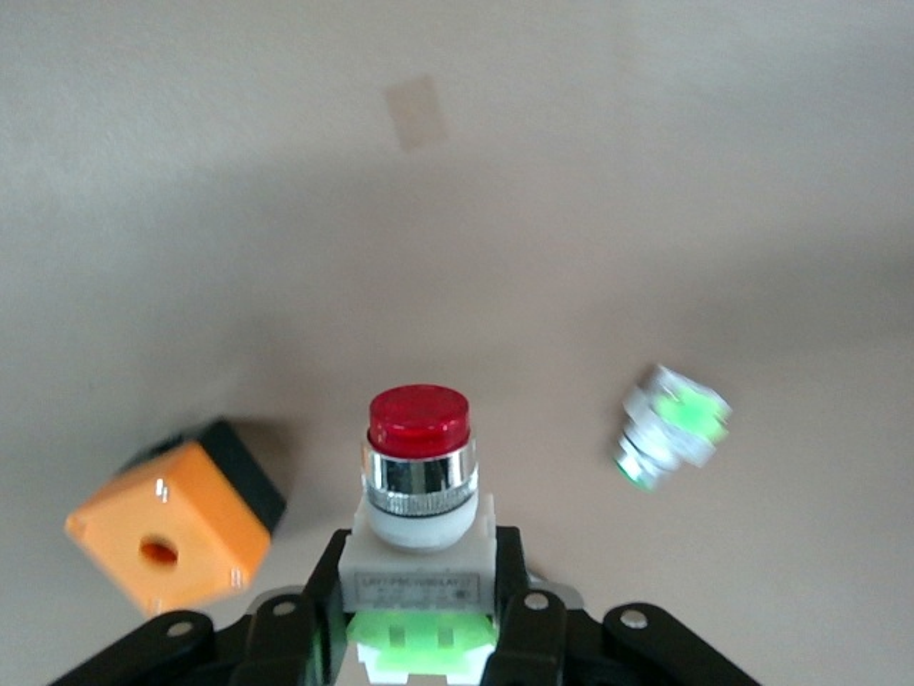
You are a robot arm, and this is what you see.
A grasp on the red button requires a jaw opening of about 2.2 centimeters.
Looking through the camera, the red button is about 12.4 centimeters away.
